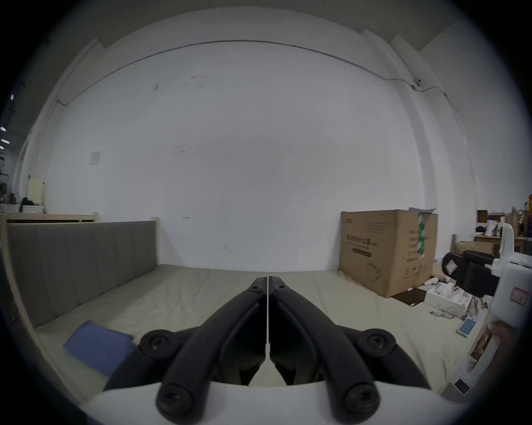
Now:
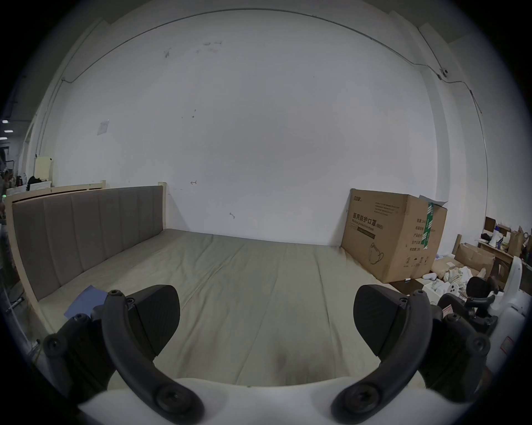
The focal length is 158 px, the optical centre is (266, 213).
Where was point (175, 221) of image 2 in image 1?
[169, 257]
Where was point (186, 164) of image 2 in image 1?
[179, 199]
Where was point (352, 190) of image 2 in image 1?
[342, 213]
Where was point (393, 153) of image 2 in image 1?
[378, 171]
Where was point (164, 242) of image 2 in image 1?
[160, 278]
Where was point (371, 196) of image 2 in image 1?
[362, 216]
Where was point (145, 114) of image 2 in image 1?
[136, 148]
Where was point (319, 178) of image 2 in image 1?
[309, 205]
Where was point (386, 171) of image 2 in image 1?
[373, 189]
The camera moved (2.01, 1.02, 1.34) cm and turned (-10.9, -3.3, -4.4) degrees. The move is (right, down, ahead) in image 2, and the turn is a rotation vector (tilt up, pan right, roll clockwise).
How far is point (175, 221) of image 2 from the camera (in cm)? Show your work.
Same point in image 1: (169, 257)
Lens distortion: too large to triangulate
Estimated depth ≈ 117.8 cm
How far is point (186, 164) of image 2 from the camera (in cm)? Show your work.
Same point in image 1: (179, 199)
Lens distortion: too large to triangulate
Estimated depth ≈ 110.3 cm
